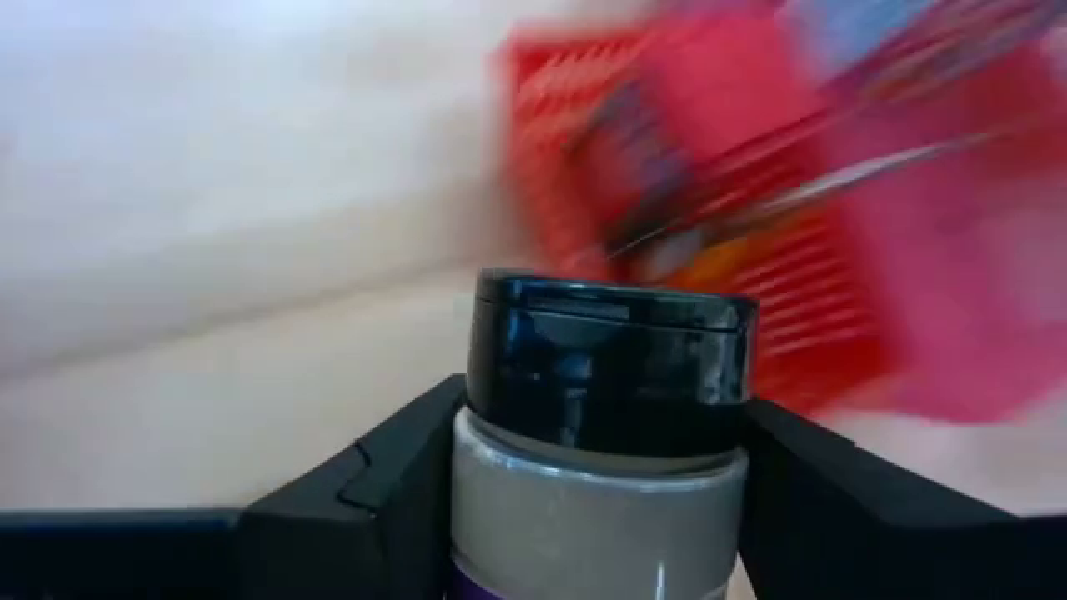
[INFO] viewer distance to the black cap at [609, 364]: 3 in
